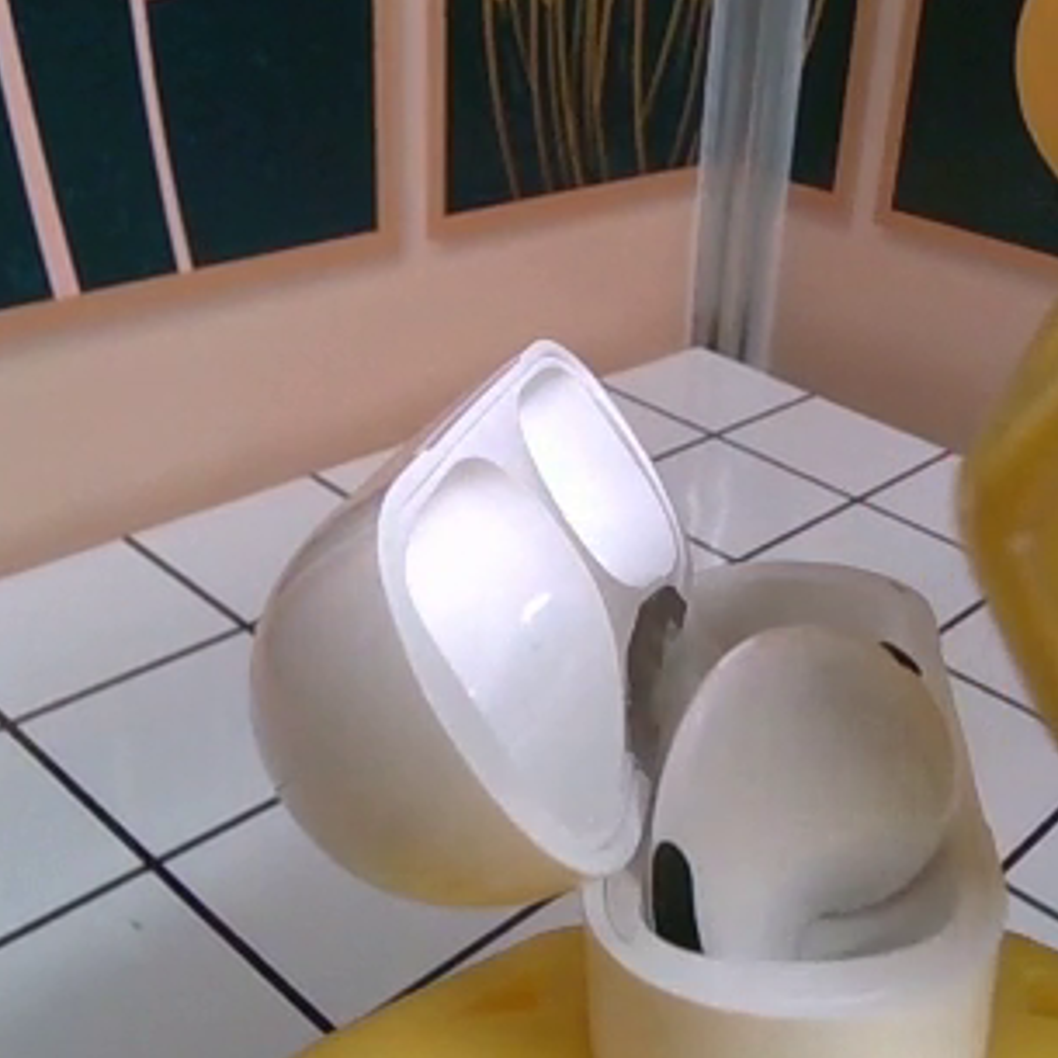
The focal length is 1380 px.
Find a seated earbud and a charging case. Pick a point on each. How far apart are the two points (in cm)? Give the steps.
Seated earbud: pixel (806, 796), depth ≈ 6.8 cm
Charging case: pixel (442, 646), depth ≈ 6.1 cm
Gap in the image plane ≈ 1.8 cm
Depth gap = 6.8 − 6.1 = 0.7 cm
Total distance = √(gap in the image plane² + depth gap²) = √(1.8² + 0.7²) = 1.9 cm
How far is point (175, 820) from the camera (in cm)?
46.5
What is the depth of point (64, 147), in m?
0.551
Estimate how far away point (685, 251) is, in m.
0.892
